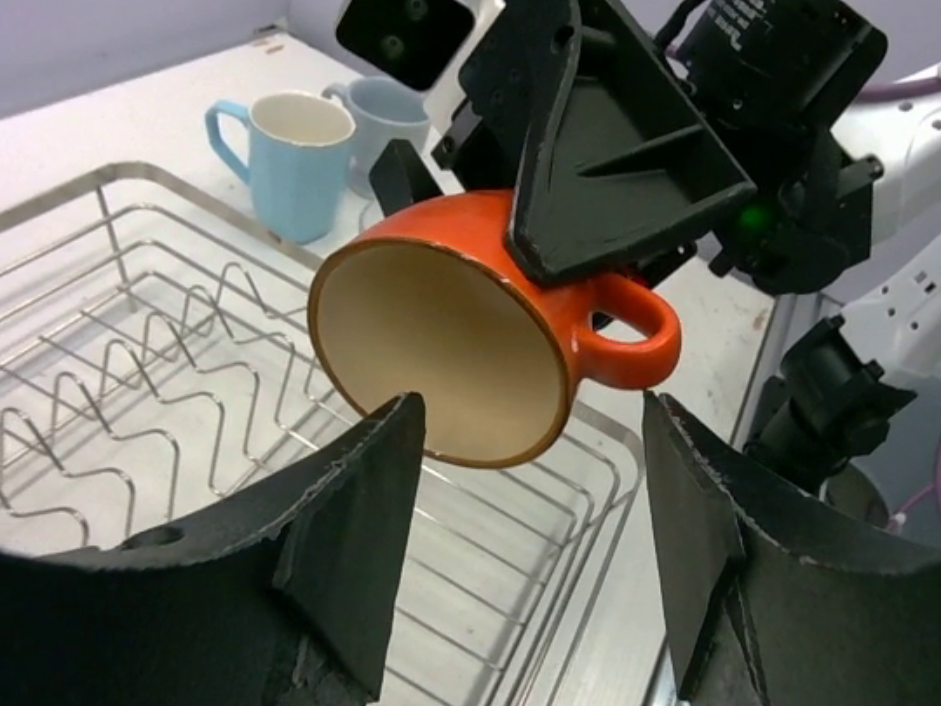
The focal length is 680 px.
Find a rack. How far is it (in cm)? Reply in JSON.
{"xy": [161, 382], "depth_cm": 46.6}
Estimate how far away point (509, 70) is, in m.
0.222
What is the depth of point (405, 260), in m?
0.144
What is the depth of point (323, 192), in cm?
57.5
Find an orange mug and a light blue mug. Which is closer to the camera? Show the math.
Orange mug: pixel (424, 305), depth ≈ 15.2 cm
Light blue mug: pixel (297, 147), depth ≈ 52.5 cm
Comparison: 15.2 < 52.5
Closer: orange mug
